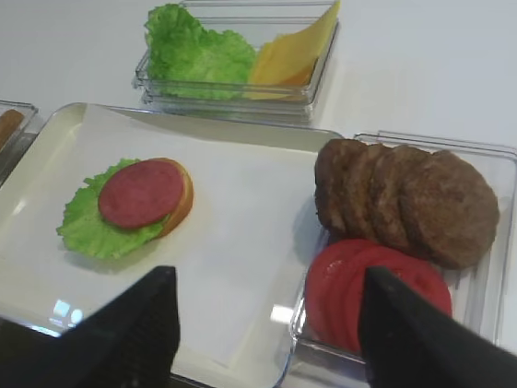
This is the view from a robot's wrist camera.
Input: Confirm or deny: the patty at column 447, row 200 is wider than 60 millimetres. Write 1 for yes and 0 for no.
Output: 1
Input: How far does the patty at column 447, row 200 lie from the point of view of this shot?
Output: 346 millimetres.
